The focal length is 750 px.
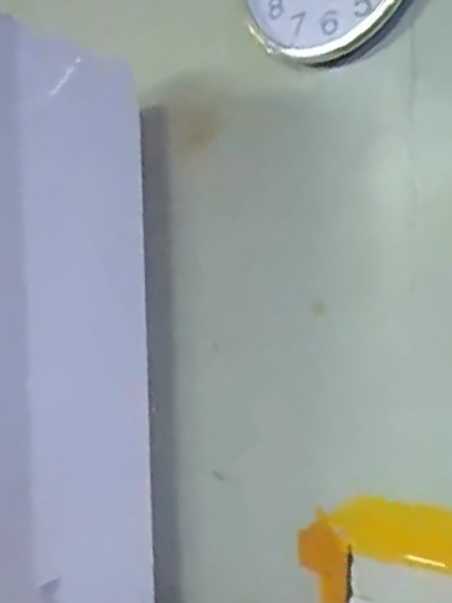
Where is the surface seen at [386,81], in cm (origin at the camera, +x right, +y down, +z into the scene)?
(21.1, -29.0, 99.8)

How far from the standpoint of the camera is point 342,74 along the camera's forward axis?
40.37 inches

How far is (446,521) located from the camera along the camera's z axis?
3.248 feet

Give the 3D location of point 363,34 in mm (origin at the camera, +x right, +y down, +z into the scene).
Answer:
(175, -342, 972)

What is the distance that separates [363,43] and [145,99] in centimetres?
47.5

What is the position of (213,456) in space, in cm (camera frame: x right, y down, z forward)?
(-2.1, 25.8, 124.1)

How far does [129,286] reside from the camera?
1240mm

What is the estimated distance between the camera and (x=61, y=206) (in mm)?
1112

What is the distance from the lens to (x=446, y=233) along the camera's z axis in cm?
99.3

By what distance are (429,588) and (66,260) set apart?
2.275 feet

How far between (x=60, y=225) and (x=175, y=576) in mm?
605

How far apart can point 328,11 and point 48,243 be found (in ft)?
1.659

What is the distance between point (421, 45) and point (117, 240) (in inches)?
21.23

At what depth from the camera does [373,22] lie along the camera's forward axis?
0.958 metres

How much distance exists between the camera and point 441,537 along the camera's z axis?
3.244 ft

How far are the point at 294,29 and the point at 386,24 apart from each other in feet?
0.399

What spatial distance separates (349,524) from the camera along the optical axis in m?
1.066

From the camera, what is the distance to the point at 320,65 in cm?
103.2
